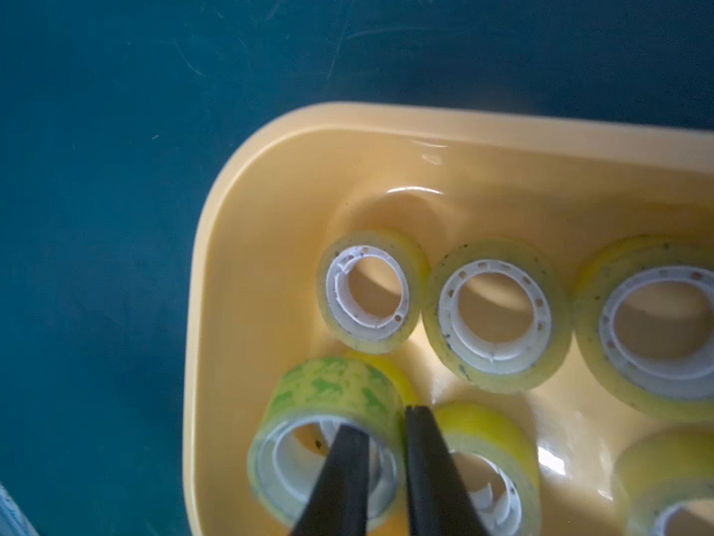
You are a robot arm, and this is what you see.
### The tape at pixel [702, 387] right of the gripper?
Yes

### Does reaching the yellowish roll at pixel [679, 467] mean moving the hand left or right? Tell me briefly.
To reach the yellowish roll at pixel [679, 467], the hand has to go right.

